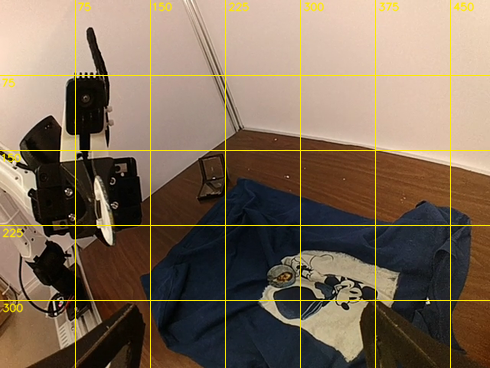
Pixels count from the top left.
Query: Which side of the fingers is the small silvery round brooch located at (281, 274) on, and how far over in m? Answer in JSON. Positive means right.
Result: {"right_m": 0.047}
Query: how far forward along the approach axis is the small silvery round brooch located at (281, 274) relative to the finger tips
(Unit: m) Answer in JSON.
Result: {"answer_m": 0.224}
